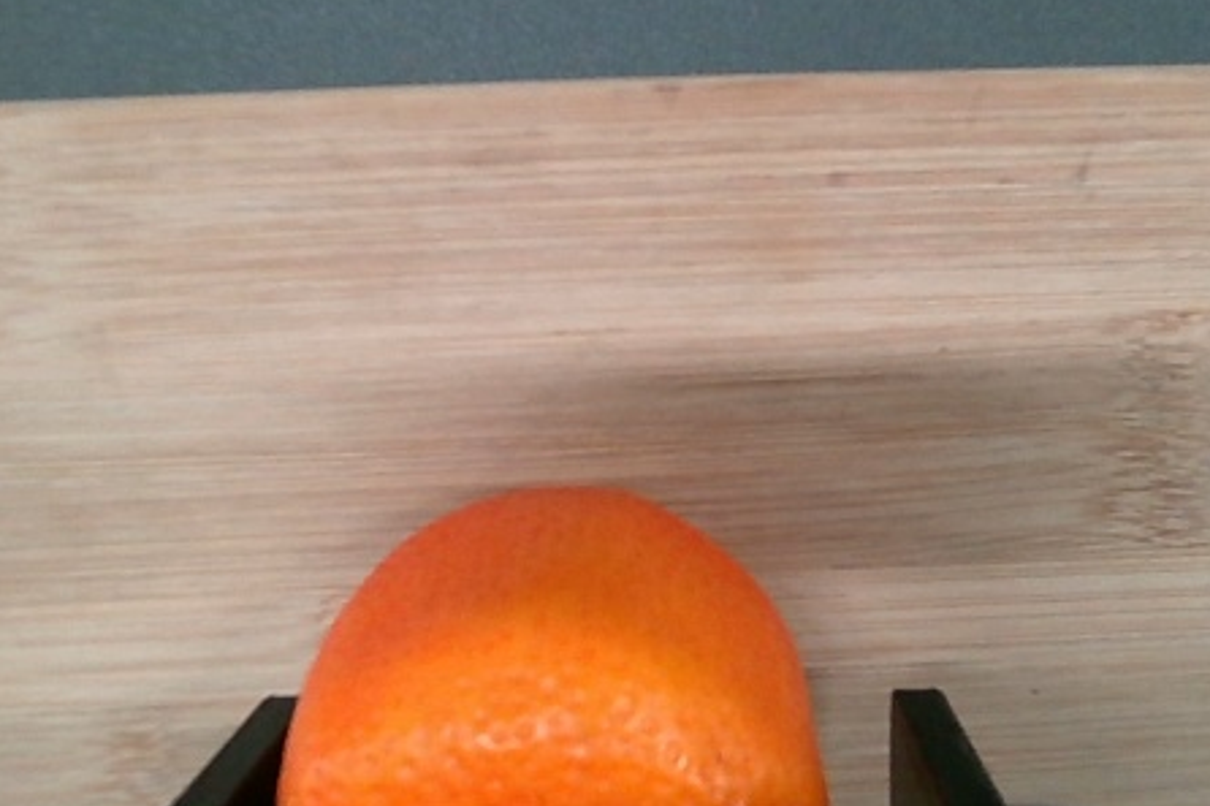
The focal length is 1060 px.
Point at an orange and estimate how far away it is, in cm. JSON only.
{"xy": [549, 799], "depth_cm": 10.5}
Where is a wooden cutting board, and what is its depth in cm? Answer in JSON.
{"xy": [1081, 386], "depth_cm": 15.6}
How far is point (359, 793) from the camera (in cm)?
10.8
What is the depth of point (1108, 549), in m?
0.161
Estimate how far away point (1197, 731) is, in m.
0.169
